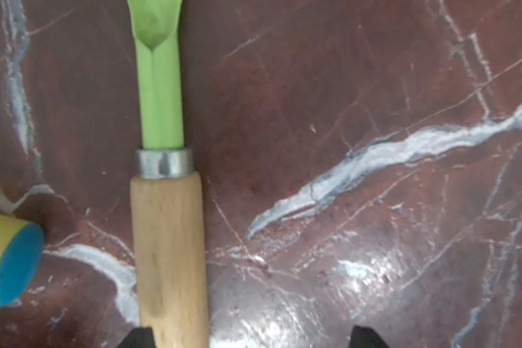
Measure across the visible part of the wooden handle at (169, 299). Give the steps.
Actual size ≈ 2.2 cm
Edge pixels: (139, 302), (207, 297)
Apparent size = √((207 − 139)² + (302 − 297)²) = 68 px
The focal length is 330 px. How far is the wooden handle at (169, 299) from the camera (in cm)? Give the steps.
Depth = focal length × actual size ÷ apparent size = 330 × 2.2 ÷ 68 = 10.7 cm
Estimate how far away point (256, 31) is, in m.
0.117
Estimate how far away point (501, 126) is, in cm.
12.8
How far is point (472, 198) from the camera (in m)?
0.132
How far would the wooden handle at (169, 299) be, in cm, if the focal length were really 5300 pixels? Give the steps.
Depth = focal length × actual size ÷ apparent size = 5300 × 2.2 ÷ 68 = 171.5 cm
